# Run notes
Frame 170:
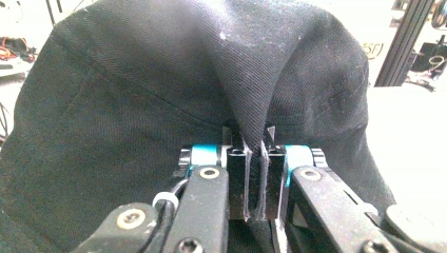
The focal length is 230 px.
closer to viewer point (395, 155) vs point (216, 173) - Point (216, 173)
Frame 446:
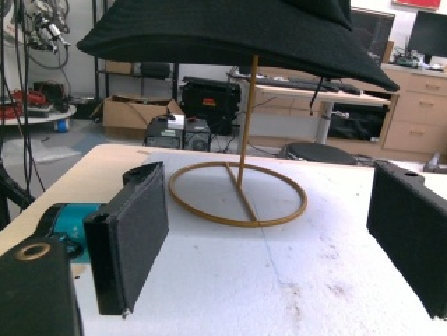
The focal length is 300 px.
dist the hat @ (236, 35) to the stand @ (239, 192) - 0.213 metres
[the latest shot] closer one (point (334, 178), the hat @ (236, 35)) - The hat @ (236, 35)
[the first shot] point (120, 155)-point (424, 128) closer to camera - Point (120, 155)
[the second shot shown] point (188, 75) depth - 3.127 metres
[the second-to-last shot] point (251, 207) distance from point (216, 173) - 0.029 metres
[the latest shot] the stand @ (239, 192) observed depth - 0.357 metres
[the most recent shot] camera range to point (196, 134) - 1.749 metres
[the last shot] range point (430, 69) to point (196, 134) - 2.482 metres
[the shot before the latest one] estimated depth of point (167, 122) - 0.116 metres
